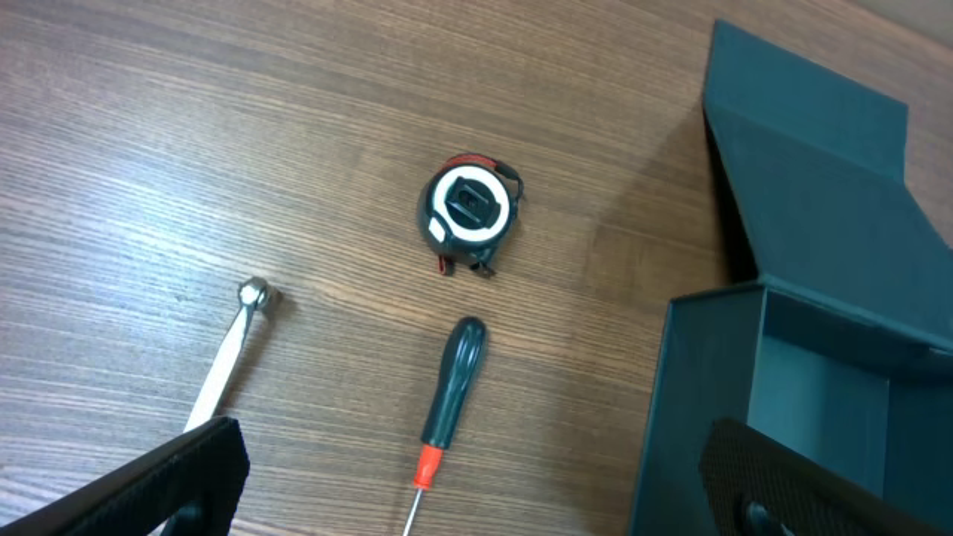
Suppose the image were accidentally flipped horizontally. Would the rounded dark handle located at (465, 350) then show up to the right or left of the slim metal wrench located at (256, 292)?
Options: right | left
left
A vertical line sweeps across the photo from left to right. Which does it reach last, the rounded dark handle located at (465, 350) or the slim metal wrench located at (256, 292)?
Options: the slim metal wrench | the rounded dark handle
the rounded dark handle
